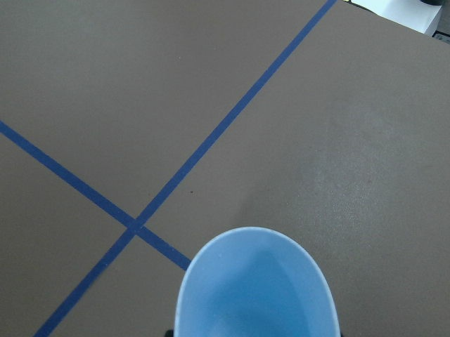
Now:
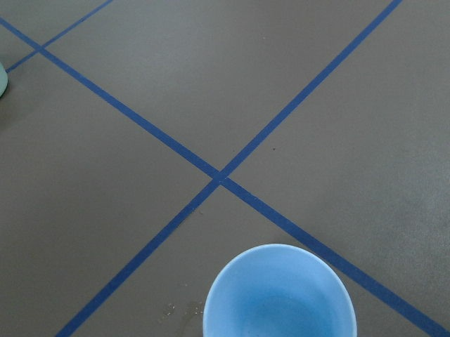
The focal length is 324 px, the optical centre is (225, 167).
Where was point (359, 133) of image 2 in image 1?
[274, 174]
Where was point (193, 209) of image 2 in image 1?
[107, 265]
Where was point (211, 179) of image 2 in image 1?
[125, 228]
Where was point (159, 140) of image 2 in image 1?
[65, 182]
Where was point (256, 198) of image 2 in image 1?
[174, 249]
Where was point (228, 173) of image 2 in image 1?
[144, 221]
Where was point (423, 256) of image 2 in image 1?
hidden
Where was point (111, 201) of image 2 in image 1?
[9, 259]
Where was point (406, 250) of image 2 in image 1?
hidden
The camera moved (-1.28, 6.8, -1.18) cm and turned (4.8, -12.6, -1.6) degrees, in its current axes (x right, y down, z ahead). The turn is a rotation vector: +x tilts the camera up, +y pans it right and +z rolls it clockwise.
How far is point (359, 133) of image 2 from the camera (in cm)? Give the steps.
In image 1: (274, 174)
Lens distortion: small
Corrected for the turn = (274, 174) rotated by (-4.8, 12.6, 1.6) degrees = (351, 205)
Parallax in y = 205 - 133 = 72 px
Pixels from centre = 205 - 167 = 38 px
Depth = (focal length * move down - pixels from centre * move ahead) / parallax = (324 * 6.8 - 38 * (-1.18)) / 72 = (2203.2 - (-44.84)) / 72 = 2248.04 / 72 = 31.2 cm
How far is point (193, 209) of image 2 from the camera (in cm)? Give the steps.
In image 1: (107, 265)
Lens distortion: small
Corrected for the turn = (107, 265) rotated by (-4.8, 12.6, 1.6) degrees = (178, 287)
Parallax in y = 287 - 209 = 78 px
Pixels from centre = 287 - 167 = 120 px
Depth = (focal length * move down - pixels from centre * move ahead) / parallax = (324 * 6.8 - 120 * (-1.18)) / 78 = (2203.2 - (-141.6)) / 78 = 2344.8 / 78 = 30.1 cm
